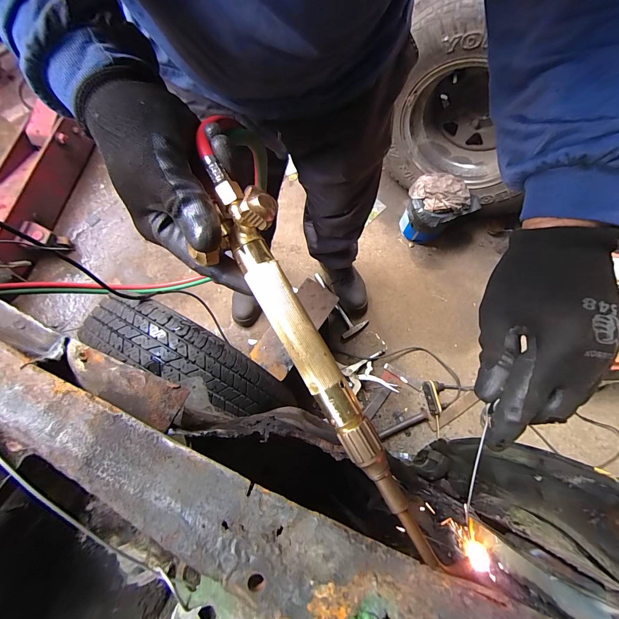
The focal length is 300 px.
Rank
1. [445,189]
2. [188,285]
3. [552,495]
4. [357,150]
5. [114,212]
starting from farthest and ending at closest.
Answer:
1. [114,212]
2. [445,189]
3. [188,285]
4. [357,150]
5. [552,495]

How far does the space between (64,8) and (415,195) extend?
42.01 inches

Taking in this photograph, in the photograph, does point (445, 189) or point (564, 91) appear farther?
point (445, 189)

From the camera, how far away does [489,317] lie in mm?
249

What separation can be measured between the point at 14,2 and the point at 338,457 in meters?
0.402

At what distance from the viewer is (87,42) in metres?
0.212

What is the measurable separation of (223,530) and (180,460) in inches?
1.36

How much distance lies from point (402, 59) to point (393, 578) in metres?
0.590

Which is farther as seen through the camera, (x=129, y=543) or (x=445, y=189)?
(x=445, y=189)

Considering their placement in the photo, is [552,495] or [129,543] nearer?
[129,543]

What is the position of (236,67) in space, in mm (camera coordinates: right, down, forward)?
(-78, -260, 326)

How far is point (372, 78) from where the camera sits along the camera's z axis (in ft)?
1.432

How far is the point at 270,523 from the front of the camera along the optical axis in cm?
12.6

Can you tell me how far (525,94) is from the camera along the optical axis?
0.801 feet

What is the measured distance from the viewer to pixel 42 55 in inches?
8.13

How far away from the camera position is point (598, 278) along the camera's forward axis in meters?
0.213

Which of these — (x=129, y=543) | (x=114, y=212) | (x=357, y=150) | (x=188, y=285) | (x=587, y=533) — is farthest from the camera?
(x=114, y=212)

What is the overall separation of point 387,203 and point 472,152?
1.160 feet

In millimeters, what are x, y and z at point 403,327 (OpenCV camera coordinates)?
(363, 69, 1164)

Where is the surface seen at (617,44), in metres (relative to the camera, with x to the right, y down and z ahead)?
(0.195, -0.169, 0.192)

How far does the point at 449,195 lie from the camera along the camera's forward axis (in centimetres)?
106.0

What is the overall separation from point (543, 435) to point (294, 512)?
50.03 inches

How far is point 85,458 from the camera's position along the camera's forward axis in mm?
139
